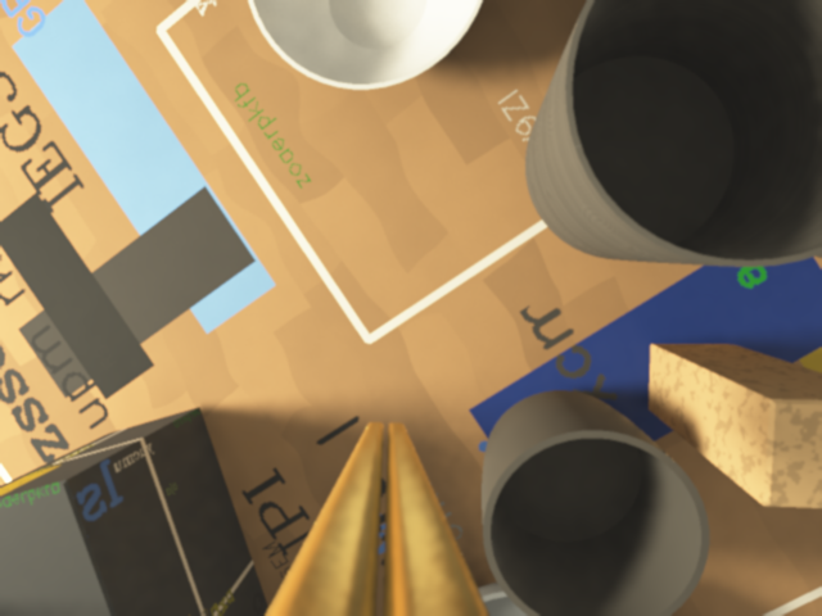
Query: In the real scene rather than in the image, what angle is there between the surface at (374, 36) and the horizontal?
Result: 0°
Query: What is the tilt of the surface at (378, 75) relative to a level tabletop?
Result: 52°
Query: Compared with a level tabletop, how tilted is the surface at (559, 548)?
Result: 86°
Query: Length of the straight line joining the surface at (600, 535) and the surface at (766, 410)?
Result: 10 cm
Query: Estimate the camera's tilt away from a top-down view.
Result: 9°
